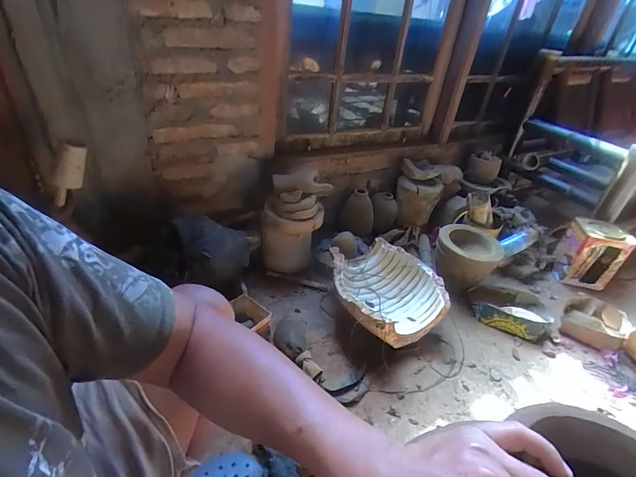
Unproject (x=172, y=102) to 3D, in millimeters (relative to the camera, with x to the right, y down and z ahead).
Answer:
(-403, -376, 971)

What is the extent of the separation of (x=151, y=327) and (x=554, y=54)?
1.610 m

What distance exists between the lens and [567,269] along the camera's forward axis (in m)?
1.291

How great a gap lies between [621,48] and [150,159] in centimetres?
223.3

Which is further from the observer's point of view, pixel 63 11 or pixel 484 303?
pixel 484 303

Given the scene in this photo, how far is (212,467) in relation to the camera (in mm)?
689

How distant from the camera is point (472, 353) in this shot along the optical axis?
1026 mm

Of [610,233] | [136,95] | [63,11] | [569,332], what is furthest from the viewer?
[610,233]

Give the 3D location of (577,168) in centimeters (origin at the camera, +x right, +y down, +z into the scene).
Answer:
(104.5, -28.4, 141.5)

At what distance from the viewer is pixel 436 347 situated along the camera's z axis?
1009 mm

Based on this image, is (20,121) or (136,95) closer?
(20,121)

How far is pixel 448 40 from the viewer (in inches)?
49.05

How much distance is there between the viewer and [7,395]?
0.650 feet

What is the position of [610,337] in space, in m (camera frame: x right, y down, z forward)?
(0.870, 0.296, 1.043)

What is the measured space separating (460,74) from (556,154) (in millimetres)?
549

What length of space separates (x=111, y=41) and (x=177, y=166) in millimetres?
348

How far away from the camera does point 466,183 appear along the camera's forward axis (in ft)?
4.854

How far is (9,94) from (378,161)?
111.7cm

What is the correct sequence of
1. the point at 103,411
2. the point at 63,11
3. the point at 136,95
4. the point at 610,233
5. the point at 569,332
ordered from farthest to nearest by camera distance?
1. the point at 610,233
2. the point at 569,332
3. the point at 136,95
4. the point at 63,11
5. the point at 103,411

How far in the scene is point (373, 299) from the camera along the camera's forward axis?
3.738 feet

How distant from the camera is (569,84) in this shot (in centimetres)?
149.5

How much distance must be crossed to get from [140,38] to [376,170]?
2.876 ft

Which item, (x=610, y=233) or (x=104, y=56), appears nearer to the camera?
(x=104, y=56)
